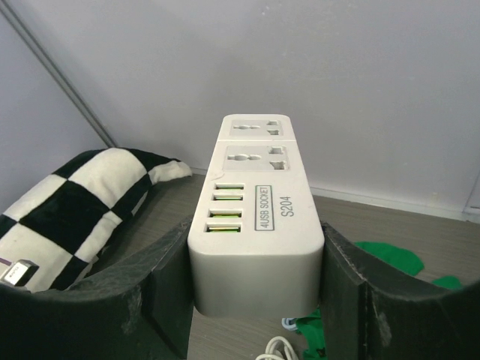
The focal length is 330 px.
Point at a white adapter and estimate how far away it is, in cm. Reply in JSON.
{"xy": [256, 235], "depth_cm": 11.6}
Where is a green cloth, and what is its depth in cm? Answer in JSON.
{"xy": [397, 256], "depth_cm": 67.5}
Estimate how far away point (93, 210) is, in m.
0.826
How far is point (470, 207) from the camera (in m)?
0.710
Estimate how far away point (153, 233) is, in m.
0.920
